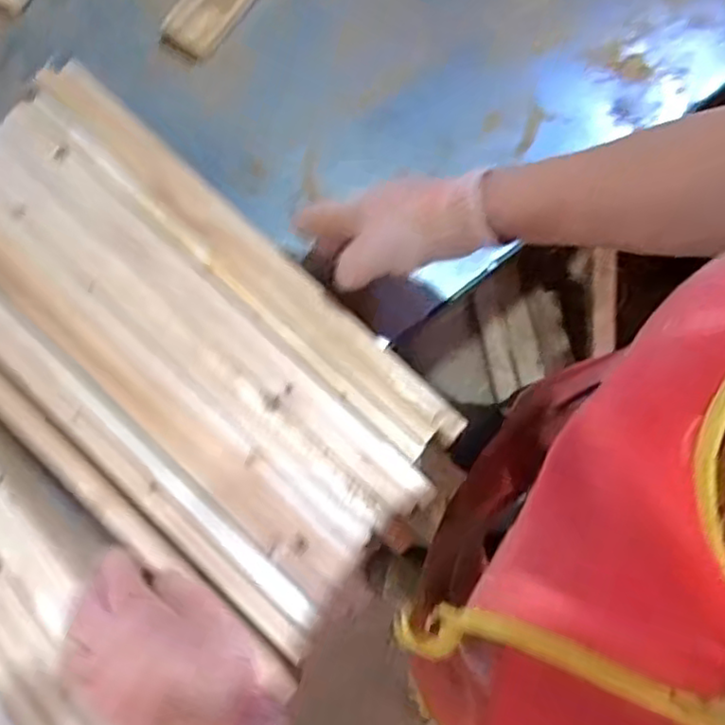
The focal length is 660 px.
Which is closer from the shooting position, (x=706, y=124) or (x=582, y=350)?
(x=706, y=124)

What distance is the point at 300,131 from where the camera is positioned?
2.238 feet

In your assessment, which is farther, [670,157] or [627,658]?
[670,157]

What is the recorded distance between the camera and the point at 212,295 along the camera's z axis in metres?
0.566

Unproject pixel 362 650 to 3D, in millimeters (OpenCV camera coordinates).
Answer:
(-1, 554, 1227)

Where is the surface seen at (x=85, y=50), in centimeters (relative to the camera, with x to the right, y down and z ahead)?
(-28.0, -31.1, 66.9)

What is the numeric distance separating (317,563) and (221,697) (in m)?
0.157

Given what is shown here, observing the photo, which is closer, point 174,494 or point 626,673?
point 626,673

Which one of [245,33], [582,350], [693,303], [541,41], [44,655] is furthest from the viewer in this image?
[582,350]

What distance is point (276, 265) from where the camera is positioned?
577mm

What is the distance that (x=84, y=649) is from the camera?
387 millimetres

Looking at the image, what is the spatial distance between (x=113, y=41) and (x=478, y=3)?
39.9 centimetres

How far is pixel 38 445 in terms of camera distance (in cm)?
50.6

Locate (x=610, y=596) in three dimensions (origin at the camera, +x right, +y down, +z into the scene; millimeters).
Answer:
(78, 75, 213)

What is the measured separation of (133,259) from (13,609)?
302 millimetres

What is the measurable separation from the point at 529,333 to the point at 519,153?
2.337 feet

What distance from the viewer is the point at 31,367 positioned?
1.725 ft

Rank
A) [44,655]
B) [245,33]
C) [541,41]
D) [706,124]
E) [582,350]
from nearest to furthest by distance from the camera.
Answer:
[706,124] → [44,655] → [245,33] → [541,41] → [582,350]

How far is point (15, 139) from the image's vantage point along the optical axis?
0.580 metres

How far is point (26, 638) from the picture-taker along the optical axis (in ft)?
1.534

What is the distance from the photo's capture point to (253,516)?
1.675ft

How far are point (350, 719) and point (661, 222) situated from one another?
110.6 cm

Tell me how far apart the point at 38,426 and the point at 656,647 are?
0.472 meters
